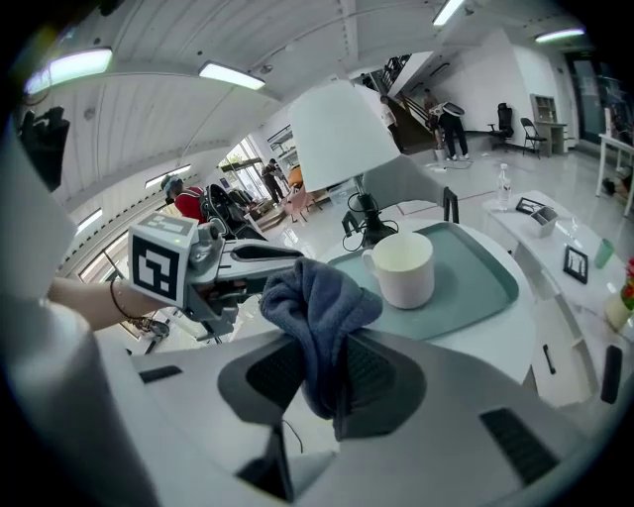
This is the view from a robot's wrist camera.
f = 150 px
(1) Estimate the camera's range to the surface at [196, 155]. Round it.
Solution: 2.5 meters
(2) Estimate the camera's range to the surface at [222, 137]. Round it.
Solution: 2.6 meters
(3) Estimate the camera's range to the surface at [341, 194]. Round it.
Solution: 2.8 meters
